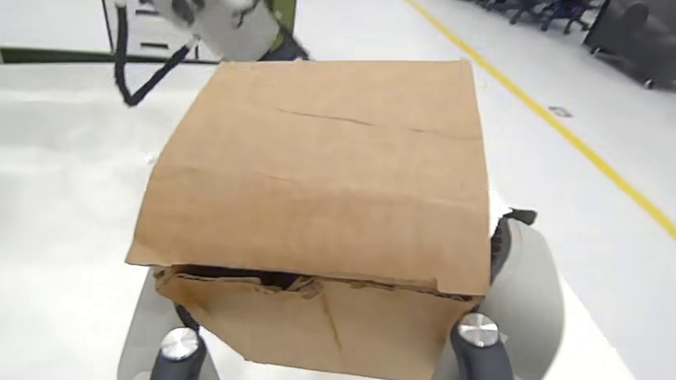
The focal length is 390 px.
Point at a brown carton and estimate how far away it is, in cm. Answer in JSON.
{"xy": [317, 203], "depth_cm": 8.3}
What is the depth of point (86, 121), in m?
0.407
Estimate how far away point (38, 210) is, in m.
0.309
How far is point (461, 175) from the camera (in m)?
0.084
